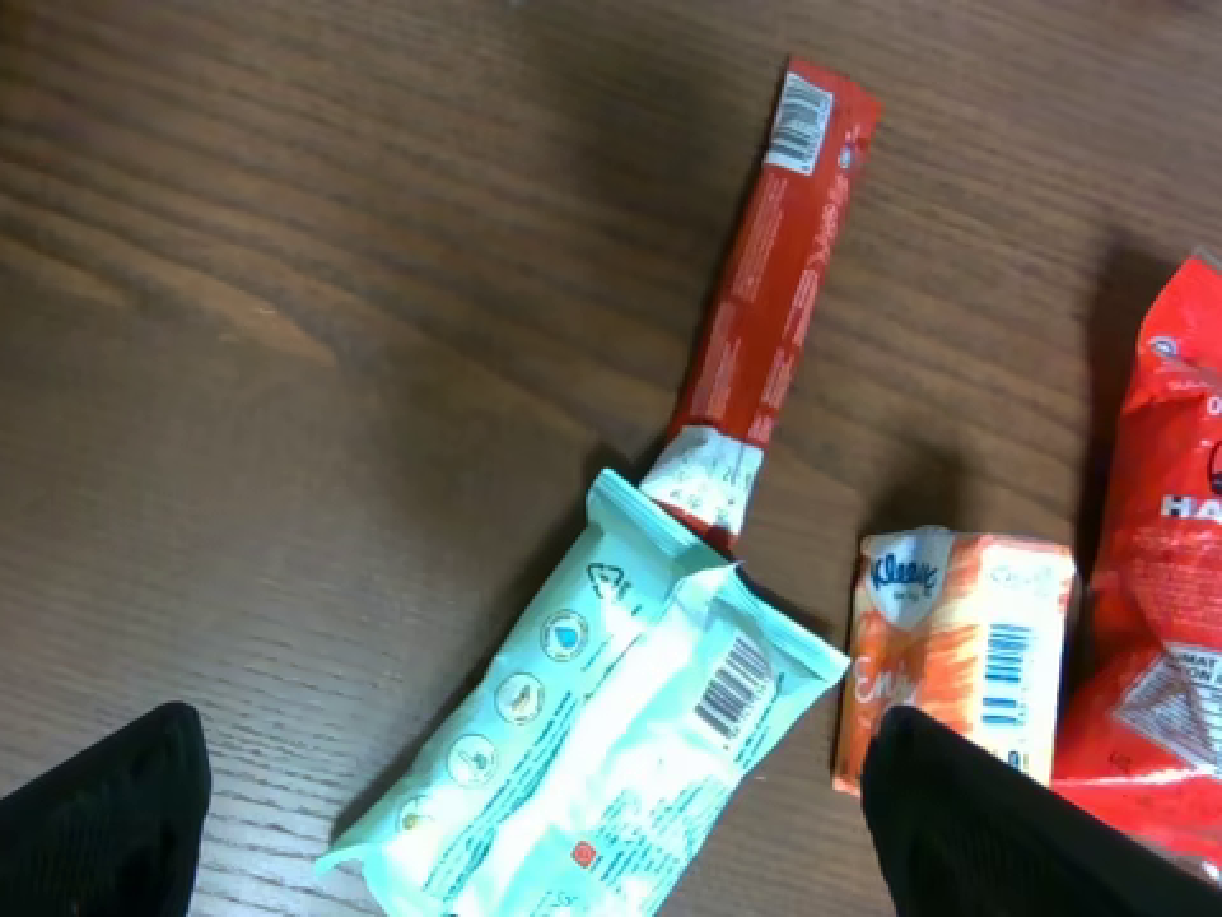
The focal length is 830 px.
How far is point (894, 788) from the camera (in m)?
0.09
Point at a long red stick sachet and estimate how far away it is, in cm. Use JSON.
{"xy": [767, 255], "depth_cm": 24.0}
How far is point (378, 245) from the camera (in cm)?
24.0
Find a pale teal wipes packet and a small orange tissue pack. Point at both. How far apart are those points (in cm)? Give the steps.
Pale teal wipes packet: at (602, 742), depth ≈ 20.9 cm
Small orange tissue pack: at (958, 648), depth ≈ 19.4 cm
Offset across the image ≈ 8.7 cm
Depth offset = 20.9 - 19.4 = 1.5 cm
Total distance = √(offset across the image² + depth offset²) = √(8.7² + 1.5²) = 8.8 cm
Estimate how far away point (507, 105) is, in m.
0.25
